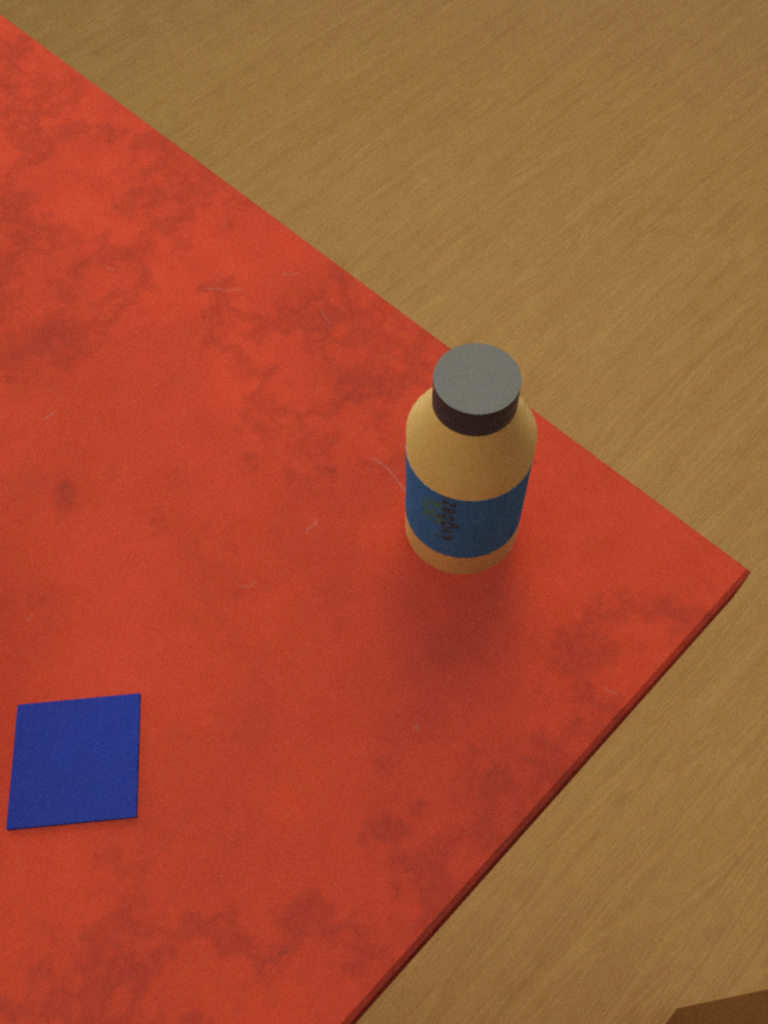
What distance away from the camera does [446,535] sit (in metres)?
0.382

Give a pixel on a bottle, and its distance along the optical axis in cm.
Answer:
[468,460], 34.2 cm

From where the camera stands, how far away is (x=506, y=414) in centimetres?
33.1

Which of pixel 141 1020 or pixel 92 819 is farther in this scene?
pixel 92 819

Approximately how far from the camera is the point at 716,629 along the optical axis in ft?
4.076

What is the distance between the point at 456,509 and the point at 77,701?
165 mm

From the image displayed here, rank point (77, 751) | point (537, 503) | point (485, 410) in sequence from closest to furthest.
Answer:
point (485, 410)
point (77, 751)
point (537, 503)

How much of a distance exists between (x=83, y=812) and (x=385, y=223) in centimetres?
137.1

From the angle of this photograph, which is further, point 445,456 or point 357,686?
point 357,686

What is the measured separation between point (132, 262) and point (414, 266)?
109.9cm

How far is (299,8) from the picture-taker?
188.0 cm

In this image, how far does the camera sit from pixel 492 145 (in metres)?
1.685

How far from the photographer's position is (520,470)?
351 mm

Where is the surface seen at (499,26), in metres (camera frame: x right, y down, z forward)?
(0.217, -0.911, 1.844)

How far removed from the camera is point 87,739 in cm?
37.5

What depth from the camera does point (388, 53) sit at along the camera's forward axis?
181.0cm

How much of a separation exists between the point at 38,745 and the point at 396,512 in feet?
0.560

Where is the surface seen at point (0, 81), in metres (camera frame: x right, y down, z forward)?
(-0.222, -0.249, 0.569)
